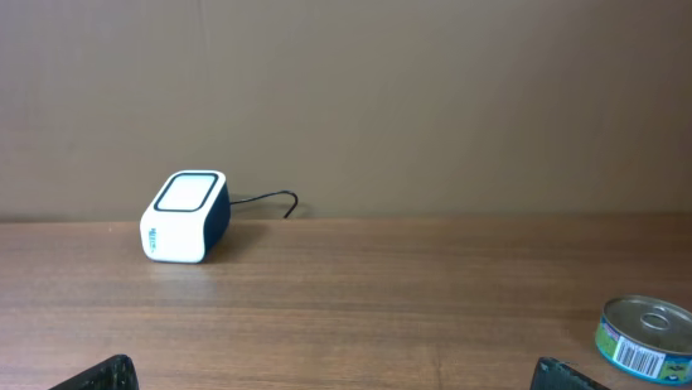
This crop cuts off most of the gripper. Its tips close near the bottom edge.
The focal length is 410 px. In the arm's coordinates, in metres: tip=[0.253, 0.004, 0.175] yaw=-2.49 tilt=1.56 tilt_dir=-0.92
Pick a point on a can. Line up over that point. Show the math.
Can: pixel (656, 341)
Where the gripper would land: below the picture
Gap right in the picture ≈ 0.251 m
Gap up in the picture ≈ 0.186 m
Picture right, in the arm's axes = (cos(yaw), sin(yaw)) = (cos(-2.49), sin(-2.49)) = (-0.795, -0.606)
Picture up, in the arm's axes = (-sin(yaw), cos(yaw)) = (0.606, -0.795)
Move = gap right × picture right + gap up × picture up = 0.251 × (-0.795, -0.606) + 0.186 × (0.606, -0.795) = (-0.087, -0.300) m
Target = tip + move = (0.253, 0.004) + (-0.087, -0.300) = (0.166, -0.296) m
Length of the move = √((-0.087)² + (-0.300)²) = 0.312 m
Lined up already (within 0.02 m)? 0.312 ≥ 0.02, so no
